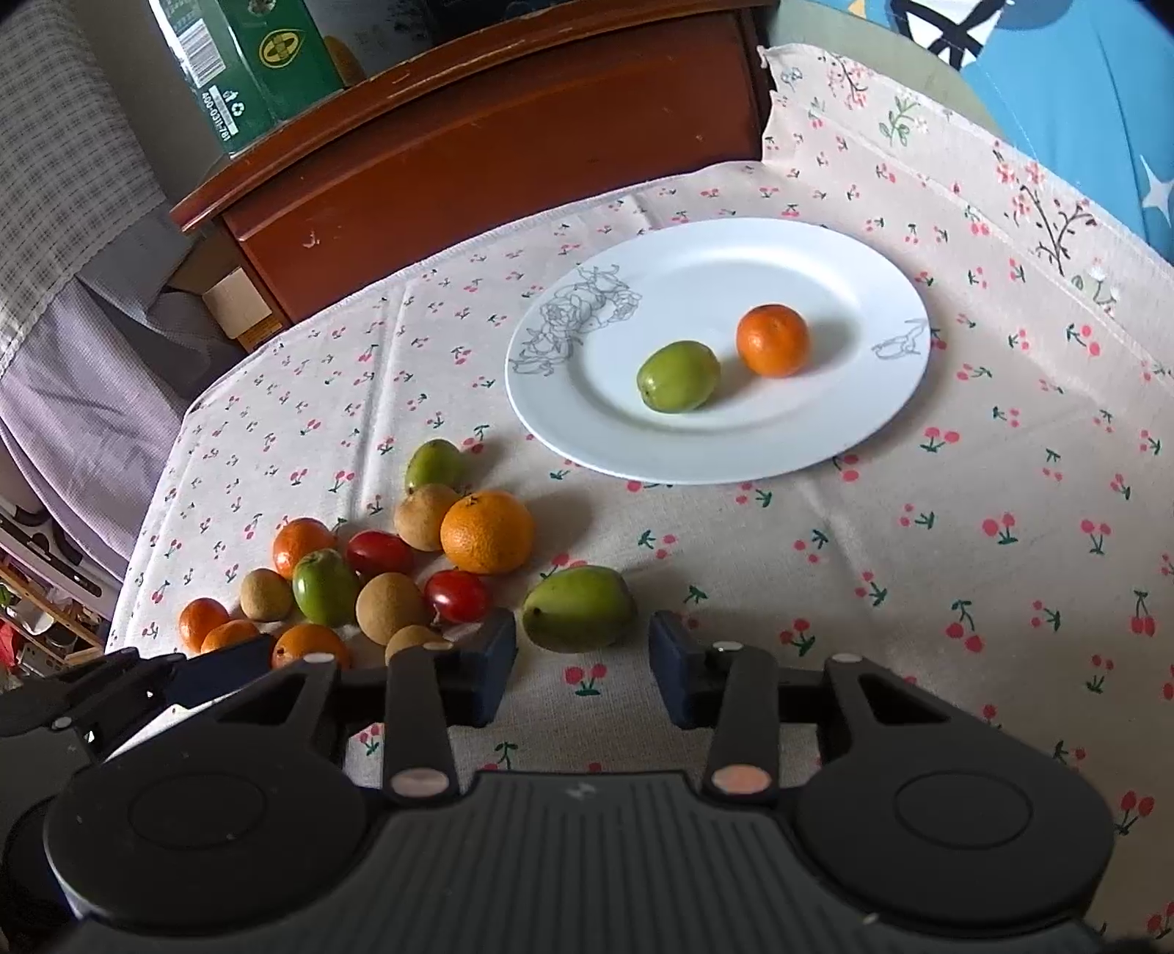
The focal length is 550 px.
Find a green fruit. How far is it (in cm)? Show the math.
Position in the image: (678, 376)
Endpoints: (641, 397), (716, 359)
Size in the image = √((716 − 641)² + (397 − 359)²) = 84 px
Real size ≈ 3.4 cm
Distance from the camera = focal length × real size ÷ size in the image = 550 × 3.4 ÷ 84 = 22.3 cm
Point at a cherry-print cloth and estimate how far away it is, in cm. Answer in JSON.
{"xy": [954, 587], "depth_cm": 14.3}
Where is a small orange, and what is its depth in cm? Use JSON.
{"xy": [773, 340], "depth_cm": 20.2}
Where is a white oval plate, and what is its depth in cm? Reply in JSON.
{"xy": [807, 249], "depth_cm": 26.0}
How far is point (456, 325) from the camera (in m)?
0.333
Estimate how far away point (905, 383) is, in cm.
18.2
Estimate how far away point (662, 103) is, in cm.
32.6
